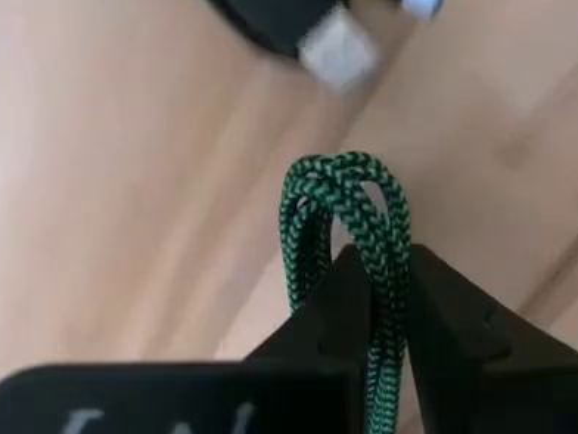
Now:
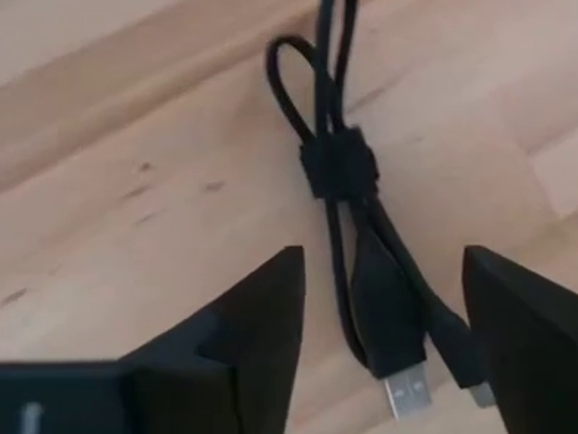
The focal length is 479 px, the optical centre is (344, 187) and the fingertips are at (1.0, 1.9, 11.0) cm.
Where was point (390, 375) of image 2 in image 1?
[303, 39]
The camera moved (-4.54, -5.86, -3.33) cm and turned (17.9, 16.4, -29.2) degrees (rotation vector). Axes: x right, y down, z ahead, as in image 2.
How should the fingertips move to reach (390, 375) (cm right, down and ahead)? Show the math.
In image 1: (303, 39)
Lens distortion: small
Without the rotation = (303, 39) rotated by (-17.9, -16.4, 29.2) degrees = (211, 149)
Shift in y = 149 − 375 = -226 px
Pixels from centre = 149 − 187 = -38 px
Depth = (focal length × move down − pixels from centre × move ahead) ÷ shift = (479 × (-5.86) − (-38) × (-3.33)) ÷ (-226) = (-2806.94 − 126.54) ÷ (-226) = -2933.48 ÷ (-226) = 13.0 cm
Right of the camera = (x − centre x) × depth ÷ focal length = (390 − 344) × 13.0 ÷ 479 = 1.2 cm
Down from the camera = (y − centre y) × depth ÷ focal length = (375 − 187) × 13.0 ÷ 479 = 5.1 cm
From the fingertips = (right, down, depth) − fingertips = (1.2, 5.1, 13.0) − (1.0, 1.9, 11.0) = (0.2, 3.2, 2.0) cm
Between the fingers? no
